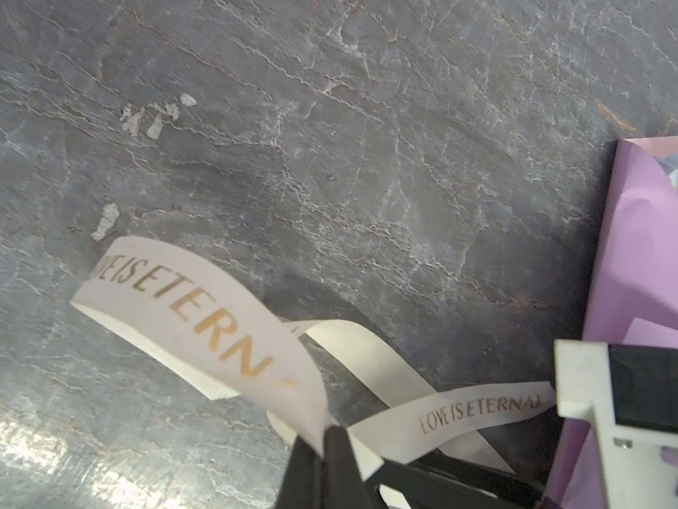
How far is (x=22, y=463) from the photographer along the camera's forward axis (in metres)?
0.170

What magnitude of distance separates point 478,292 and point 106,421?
0.754 ft

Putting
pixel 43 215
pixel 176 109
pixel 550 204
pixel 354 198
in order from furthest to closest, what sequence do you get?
pixel 550 204 → pixel 354 198 → pixel 176 109 → pixel 43 215

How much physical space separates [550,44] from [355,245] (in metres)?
0.218

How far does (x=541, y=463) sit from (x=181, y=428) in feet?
0.842

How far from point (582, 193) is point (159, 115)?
12.21 inches

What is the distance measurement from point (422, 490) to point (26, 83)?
244mm

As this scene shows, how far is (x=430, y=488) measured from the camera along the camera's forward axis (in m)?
0.184

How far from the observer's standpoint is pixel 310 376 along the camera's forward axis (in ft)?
0.332

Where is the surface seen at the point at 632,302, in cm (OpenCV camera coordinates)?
(20.5, 3.0, 29.8)

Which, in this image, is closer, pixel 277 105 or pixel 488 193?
pixel 277 105

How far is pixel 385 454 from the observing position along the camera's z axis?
23.4 centimetres

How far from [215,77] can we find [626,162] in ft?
0.996

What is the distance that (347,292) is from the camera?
0.236 metres

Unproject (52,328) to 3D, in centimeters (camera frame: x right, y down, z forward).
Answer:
(-12.9, 3.1, 17.3)

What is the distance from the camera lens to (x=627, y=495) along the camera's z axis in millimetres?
165

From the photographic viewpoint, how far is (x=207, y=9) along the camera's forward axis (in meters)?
0.195

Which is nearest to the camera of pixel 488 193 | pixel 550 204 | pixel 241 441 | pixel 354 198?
pixel 241 441

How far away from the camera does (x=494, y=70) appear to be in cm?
28.2

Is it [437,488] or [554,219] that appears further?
[554,219]

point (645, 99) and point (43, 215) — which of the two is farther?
point (645, 99)

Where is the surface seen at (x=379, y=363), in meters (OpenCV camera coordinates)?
(0.023, 0.060, 0.246)

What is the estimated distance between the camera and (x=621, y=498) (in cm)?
16.5
